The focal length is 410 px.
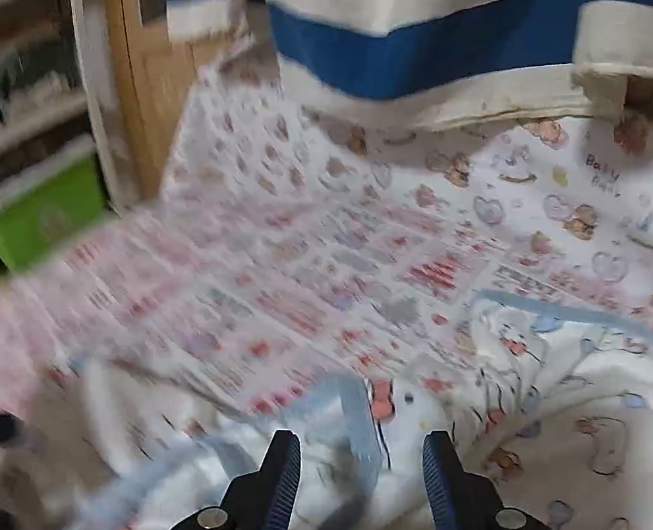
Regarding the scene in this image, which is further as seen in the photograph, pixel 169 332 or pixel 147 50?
pixel 147 50

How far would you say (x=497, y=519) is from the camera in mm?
58

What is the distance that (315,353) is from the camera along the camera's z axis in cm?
25.5

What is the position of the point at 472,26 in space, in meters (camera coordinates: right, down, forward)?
(0.101, -0.184, 0.253)

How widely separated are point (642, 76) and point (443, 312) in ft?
0.696

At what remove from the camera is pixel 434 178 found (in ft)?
1.331

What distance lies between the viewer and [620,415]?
192 mm

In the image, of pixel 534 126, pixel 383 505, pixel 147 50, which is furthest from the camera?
pixel 147 50

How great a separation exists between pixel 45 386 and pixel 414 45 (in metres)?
0.375

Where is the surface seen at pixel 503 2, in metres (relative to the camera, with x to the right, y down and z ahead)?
(0.124, -0.207, 0.240)

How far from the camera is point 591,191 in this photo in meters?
0.285

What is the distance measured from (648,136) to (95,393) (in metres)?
0.449

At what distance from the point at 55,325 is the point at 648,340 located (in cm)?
50.8

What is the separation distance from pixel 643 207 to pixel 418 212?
22.0cm

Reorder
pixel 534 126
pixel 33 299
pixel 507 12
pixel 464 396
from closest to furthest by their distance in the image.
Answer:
pixel 464 396 < pixel 507 12 < pixel 534 126 < pixel 33 299

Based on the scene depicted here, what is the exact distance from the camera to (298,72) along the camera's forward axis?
368 millimetres

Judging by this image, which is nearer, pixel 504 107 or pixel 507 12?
pixel 507 12

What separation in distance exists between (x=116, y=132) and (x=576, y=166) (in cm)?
132.6

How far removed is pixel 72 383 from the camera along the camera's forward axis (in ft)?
0.818

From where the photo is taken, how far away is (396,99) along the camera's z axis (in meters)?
0.308

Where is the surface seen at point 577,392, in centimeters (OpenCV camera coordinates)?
(15.9, 7.6, 21.3)

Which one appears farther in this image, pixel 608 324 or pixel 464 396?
pixel 608 324

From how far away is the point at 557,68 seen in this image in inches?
10.06
